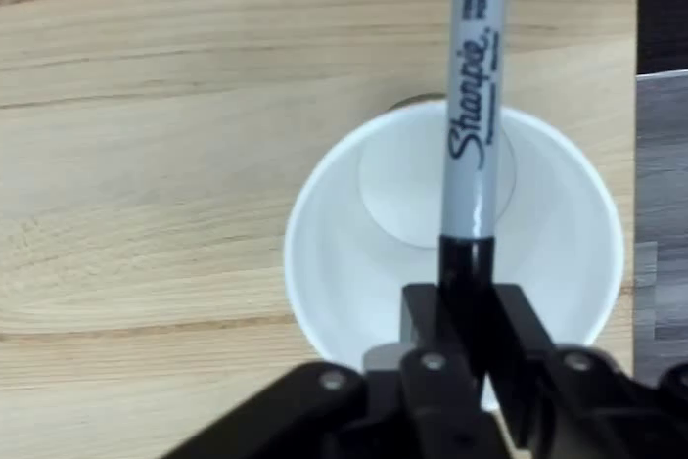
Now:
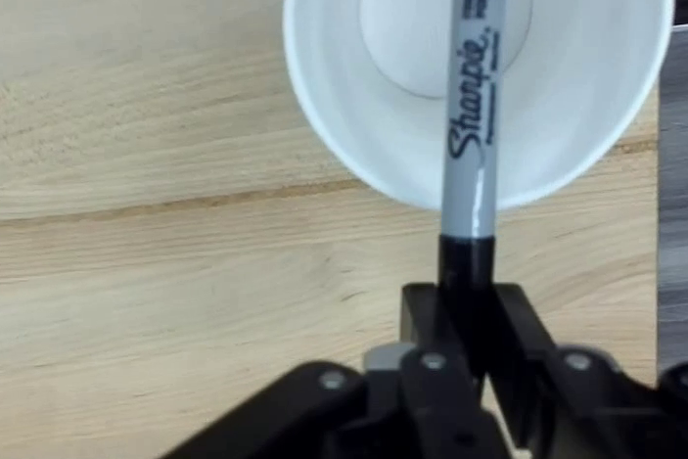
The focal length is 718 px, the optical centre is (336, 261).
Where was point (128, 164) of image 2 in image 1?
[144, 290]
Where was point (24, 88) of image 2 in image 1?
[51, 222]
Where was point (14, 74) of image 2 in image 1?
[42, 210]
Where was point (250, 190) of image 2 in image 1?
[255, 315]
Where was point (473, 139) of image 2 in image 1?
moved
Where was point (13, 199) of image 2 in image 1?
[38, 316]
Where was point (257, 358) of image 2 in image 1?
out of view
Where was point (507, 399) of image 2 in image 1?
on the gripper
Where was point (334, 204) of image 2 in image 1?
hidden
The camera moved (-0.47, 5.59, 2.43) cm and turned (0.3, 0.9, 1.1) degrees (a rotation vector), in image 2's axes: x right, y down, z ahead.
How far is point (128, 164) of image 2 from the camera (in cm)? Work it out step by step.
Same point in image 1: (144, 290)
Lens distortion: small
Corrected for the turn = (144, 290) rotated by (-0.3, -0.9, -1.1) degrees = (132, 298)
Parallax in y = 298 - 164 = 134 px
Pixels from centre = 298 - 261 = 37 px
Depth = (focal length × move down - pixels from centre × move ahead) / parallax = (718 × 5.59 - 37 × 2.43) / 134 = (4013.62 - 89.91) / 134 = 3923.71 / 134 = 29.3 cm
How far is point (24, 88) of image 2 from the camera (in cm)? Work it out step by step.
Same point in image 1: (51, 222)
Lens distortion: small
Corrected for the turn = (51, 222) rotated by (-0.3, -0.9, -1.1) degrees = (37, 231)
Parallax in y = 231 - 88 = 143 px
Pixels from centre = 231 - 261 = -30 px
Depth = (focal length × move down - pixels from centre × move ahead) / parallax = (718 × 5.59 - (-30) × 2.43) / 143 = (4013.62 - (-72.9)) / 143 = 4086.52 / 143 = 28.6 cm
